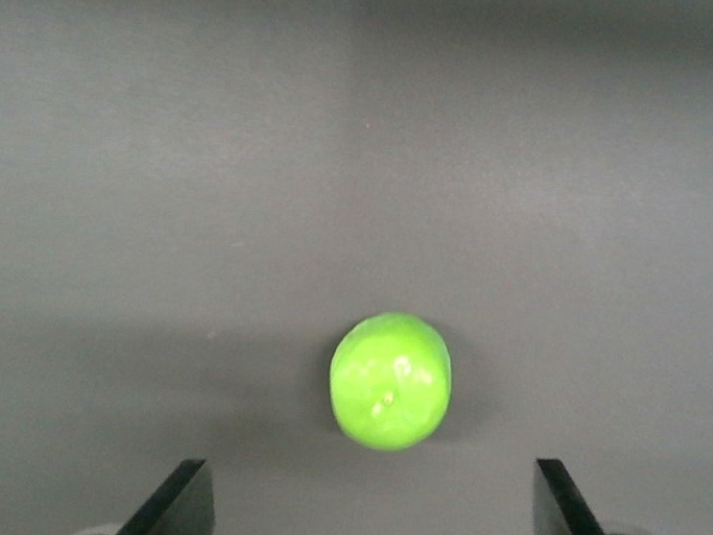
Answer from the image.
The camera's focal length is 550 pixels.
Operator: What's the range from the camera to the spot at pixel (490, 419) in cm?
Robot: 36.0 centimetres from the camera.
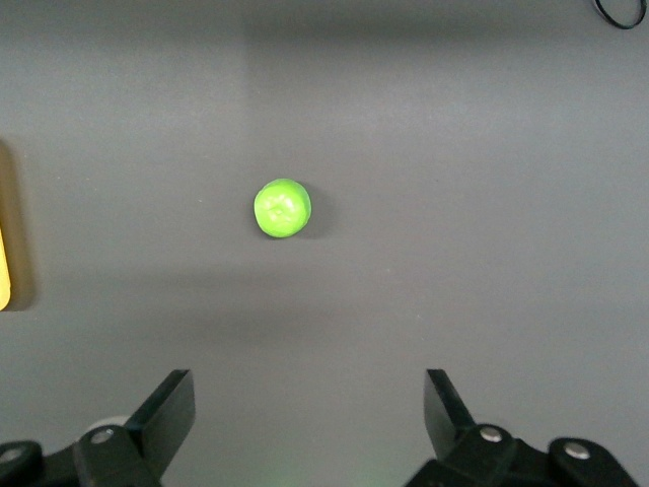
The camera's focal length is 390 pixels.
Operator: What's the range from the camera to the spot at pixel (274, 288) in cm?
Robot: 59.3 centimetres from the camera.
